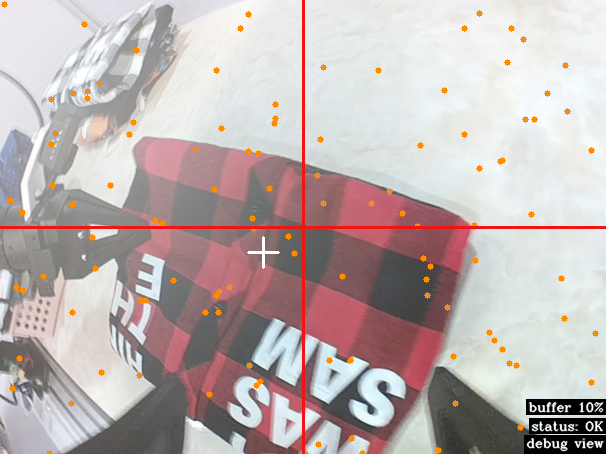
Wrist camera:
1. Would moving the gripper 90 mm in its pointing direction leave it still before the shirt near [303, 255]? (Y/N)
Y
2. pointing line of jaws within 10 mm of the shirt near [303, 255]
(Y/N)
N
